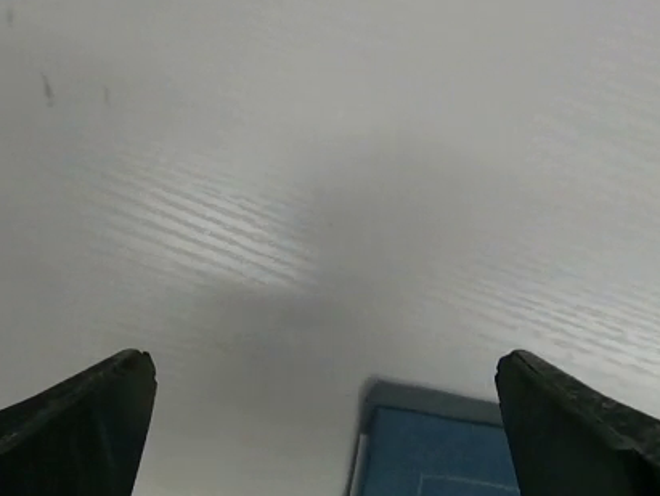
The z-distance from the camera to the surface at x=387, y=284 is 21.7 cm.
The actual distance between the surface at x=387, y=284 and the surface at x=122, y=217 is close to 9.4 cm.
The surface at x=13, y=183 lies at roughly 21.8 cm from the camera.
Measured from the camera, the surface at x=482, y=185 is 21.8 cm away.
Looking through the camera, the surface at x=40, y=114 is about 21.9 cm away.
The camera is separated from the surface at x=122, y=217 by 21.8 cm.
In camera coordinates, the surface at x=138, y=199 has a depth of 21.8 cm.
